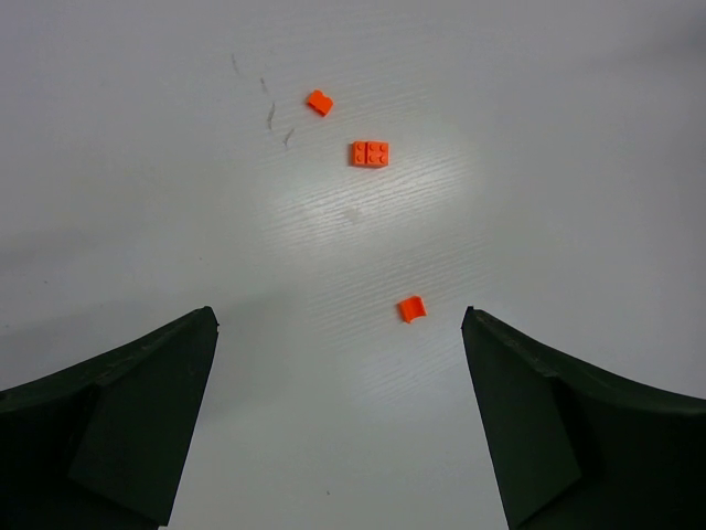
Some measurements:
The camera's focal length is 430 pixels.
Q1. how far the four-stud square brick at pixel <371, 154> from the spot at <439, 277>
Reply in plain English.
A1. I get 10.9 centimeters.

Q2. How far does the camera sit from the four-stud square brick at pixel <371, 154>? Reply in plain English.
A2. Roughly 30.6 centimeters from the viewpoint.

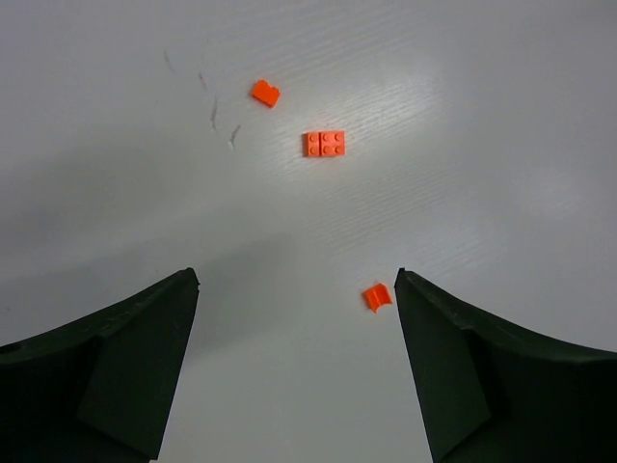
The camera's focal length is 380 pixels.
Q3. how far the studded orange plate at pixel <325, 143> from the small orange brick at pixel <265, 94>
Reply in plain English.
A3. I get 4.9 centimeters.

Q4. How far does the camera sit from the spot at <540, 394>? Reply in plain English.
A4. Roughly 5.7 centimeters from the viewpoint.

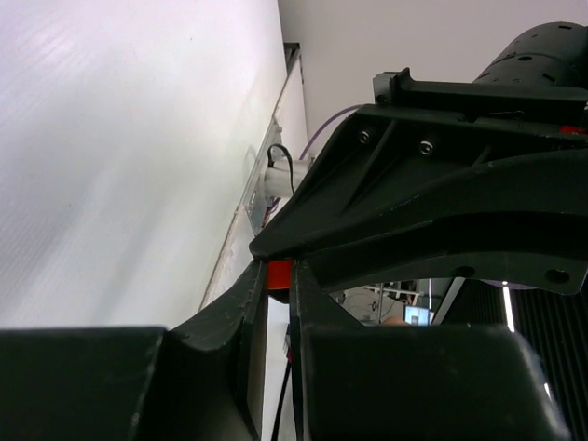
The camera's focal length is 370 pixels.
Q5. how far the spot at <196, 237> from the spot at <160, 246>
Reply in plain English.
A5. I get 7.1 centimeters.

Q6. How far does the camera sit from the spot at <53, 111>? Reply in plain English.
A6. Roughly 21.5 centimeters from the viewpoint.

